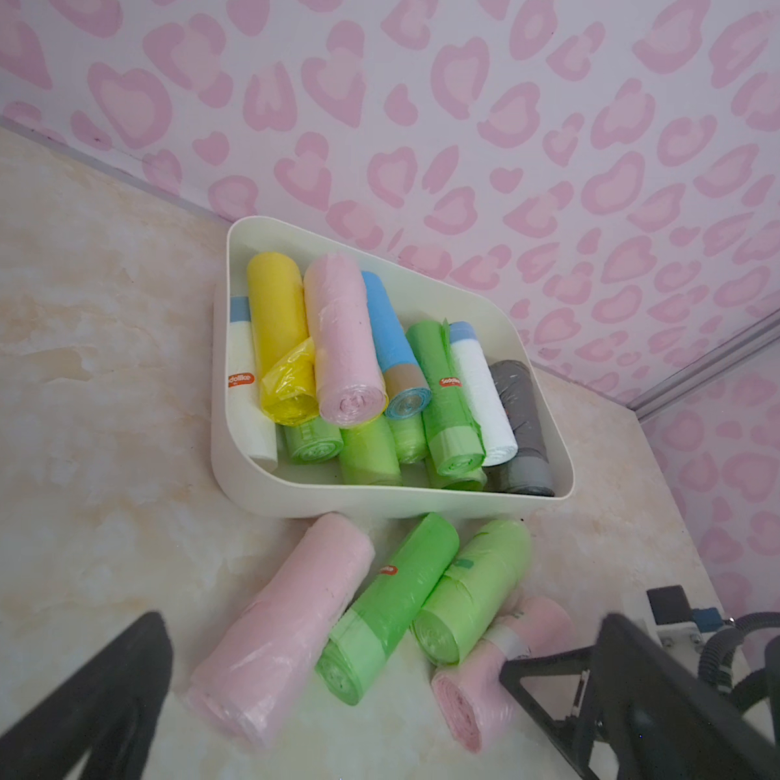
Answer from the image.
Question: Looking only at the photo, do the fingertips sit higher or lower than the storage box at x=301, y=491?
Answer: Lower

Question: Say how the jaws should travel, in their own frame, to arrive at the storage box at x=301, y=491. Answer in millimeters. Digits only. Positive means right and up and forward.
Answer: -53, -99, 167

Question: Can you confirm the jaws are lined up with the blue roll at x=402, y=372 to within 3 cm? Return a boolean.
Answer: False

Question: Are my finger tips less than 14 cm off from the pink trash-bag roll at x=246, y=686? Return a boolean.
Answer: False

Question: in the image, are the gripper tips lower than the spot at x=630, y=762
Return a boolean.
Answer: False

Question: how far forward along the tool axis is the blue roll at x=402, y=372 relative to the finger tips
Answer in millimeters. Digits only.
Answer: 285

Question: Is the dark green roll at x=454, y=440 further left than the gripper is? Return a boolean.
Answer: False

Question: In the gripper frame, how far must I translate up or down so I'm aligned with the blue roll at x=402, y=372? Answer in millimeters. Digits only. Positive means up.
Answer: -73

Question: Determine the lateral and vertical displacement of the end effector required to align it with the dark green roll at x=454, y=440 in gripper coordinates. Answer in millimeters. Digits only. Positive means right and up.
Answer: 63, -120

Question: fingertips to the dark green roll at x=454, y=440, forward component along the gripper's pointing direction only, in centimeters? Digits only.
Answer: 25.6

